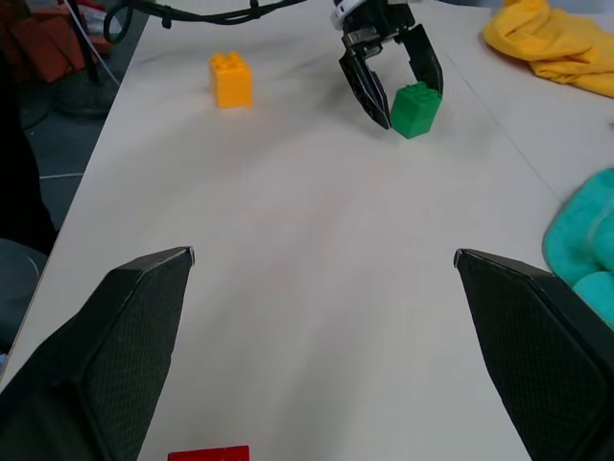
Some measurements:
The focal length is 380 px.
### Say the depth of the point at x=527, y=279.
7.2 cm.

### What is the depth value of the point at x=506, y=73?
49.6 cm.

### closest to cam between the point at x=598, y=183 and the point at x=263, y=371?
The point at x=263, y=371.

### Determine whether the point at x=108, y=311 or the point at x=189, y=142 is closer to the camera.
The point at x=108, y=311.

